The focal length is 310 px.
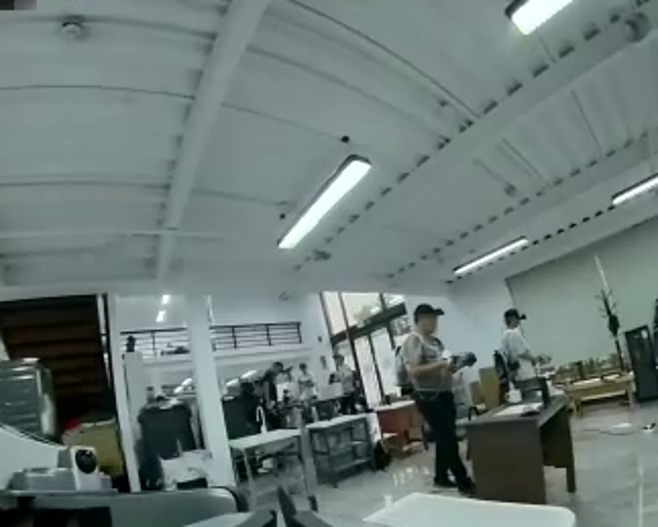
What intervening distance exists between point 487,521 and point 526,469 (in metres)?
0.809

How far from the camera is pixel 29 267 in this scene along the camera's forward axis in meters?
2.375

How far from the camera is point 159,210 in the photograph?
100.42 inches

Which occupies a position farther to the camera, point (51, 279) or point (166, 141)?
point (51, 279)

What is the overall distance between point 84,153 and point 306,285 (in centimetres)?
302.4

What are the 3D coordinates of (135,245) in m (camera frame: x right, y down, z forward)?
(-1.942, -0.286, 2.845)

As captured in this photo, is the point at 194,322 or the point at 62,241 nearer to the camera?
the point at 62,241

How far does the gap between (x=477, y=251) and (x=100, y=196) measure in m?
4.640

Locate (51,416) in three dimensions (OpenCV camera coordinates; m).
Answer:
(-2.968, 1.433, 2.196)

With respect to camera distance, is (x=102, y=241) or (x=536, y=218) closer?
(x=102, y=241)

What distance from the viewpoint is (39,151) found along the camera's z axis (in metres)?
1.561

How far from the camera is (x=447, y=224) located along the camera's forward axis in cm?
416.4

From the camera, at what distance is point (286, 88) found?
1.933m

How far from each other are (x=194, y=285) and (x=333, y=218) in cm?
175.6

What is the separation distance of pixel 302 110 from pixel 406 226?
7.420ft

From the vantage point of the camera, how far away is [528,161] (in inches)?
122.53

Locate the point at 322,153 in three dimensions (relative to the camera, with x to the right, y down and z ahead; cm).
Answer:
(-3.7, -88.4, 254.2)

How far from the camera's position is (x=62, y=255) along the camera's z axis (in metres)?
2.493

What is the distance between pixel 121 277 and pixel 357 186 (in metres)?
2.617

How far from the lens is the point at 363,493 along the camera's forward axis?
2612mm

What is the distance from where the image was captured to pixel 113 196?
219.9 cm
